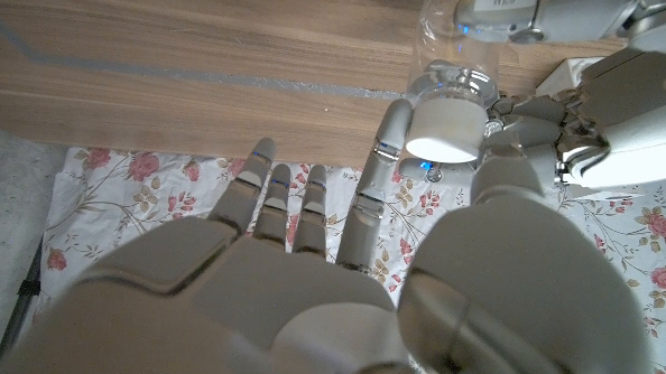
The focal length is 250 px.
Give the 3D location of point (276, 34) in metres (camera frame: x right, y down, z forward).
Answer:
(-0.061, -0.152, 0.276)

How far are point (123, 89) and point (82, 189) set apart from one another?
11.34 inches

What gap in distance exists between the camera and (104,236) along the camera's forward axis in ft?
1.603

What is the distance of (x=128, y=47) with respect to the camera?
0.965ft

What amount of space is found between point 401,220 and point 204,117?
46.1cm

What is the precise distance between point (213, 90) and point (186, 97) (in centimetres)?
5.0

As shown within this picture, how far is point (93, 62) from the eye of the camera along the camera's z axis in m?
0.314

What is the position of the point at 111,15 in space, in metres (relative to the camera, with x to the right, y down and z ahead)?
(-0.222, -0.159, 0.259)

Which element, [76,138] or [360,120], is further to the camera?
[76,138]

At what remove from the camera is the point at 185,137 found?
0.479m

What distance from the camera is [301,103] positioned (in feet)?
1.262

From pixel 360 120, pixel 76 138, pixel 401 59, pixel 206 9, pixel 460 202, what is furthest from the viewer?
pixel 460 202

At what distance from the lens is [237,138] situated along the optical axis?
482 mm

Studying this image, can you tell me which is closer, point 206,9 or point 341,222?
point 206,9

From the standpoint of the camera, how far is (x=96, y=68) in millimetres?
324

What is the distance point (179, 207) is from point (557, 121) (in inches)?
23.94

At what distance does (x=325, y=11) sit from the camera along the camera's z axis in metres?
0.254

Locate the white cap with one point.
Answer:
(446,128)
